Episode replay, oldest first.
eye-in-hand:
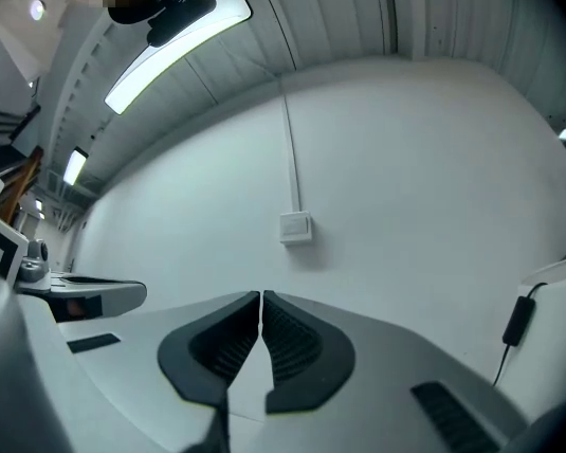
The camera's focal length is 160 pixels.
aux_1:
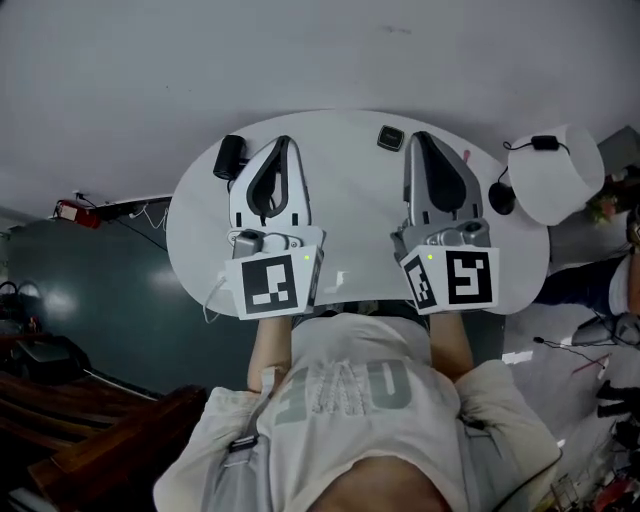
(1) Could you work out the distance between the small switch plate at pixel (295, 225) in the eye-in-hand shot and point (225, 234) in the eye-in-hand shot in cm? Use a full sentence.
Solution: Taking depth into account, the small switch plate at pixel (295, 225) in the eye-in-hand shot and point (225, 234) in the eye-in-hand shot are 26.7 centimeters apart.
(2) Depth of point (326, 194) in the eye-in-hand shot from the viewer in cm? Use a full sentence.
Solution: Looking through the camera, point (326, 194) in the eye-in-hand shot is about 48.7 centimeters away.
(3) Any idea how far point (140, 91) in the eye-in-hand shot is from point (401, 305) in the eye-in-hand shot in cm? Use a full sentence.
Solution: Measured in 3D, the distance from point (140, 91) in the eye-in-hand shot to point (401, 305) in the eye-in-hand shot is 160.3 centimeters.
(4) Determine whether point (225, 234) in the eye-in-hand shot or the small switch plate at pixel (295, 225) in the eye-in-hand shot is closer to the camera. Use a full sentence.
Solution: Comparing how far point (225, 234) in the eye-in-hand shot and the small switch plate at pixel (295, 225) in the eye-in-hand shot are from the camera, the nearer is the small switch plate at pixel (295, 225) in the eye-in-hand shot.
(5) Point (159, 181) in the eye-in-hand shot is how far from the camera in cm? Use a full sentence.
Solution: Point (159, 181) in the eye-in-hand shot lies at roughly 88.1 centimeters from the camera.
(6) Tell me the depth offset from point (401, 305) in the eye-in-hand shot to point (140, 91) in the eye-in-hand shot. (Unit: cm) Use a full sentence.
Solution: The camera's distance to point (140, 91) in the eye-in-hand shot is greater than its distance to point (401, 305) in the eye-in-hand shot by 24.7 centimeters.
